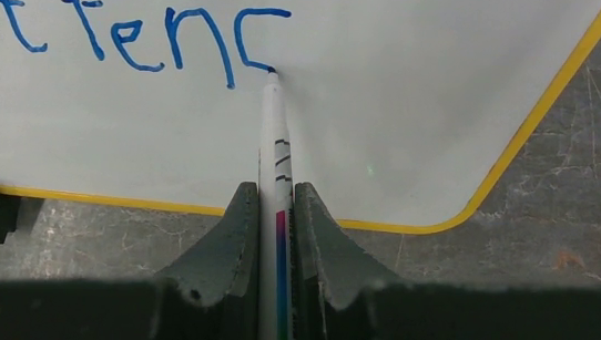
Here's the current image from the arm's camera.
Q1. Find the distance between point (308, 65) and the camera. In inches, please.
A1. 7.0 inches

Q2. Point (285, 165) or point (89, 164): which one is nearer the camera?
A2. point (285, 165)

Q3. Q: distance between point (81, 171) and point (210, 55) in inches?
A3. 3.8 inches

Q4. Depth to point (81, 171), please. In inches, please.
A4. 8.8 inches

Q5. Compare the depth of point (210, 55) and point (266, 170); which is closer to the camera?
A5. point (266, 170)

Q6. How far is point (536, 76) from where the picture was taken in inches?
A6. 7.2 inches

